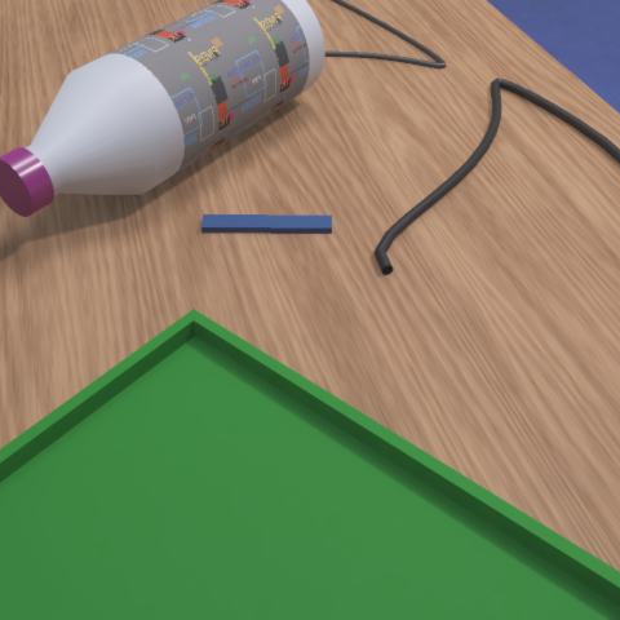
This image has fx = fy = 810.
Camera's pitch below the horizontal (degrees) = 42
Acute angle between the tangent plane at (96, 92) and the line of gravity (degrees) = 59
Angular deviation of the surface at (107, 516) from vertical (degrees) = 90
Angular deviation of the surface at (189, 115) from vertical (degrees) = 17
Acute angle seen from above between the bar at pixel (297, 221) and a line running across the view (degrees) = 1
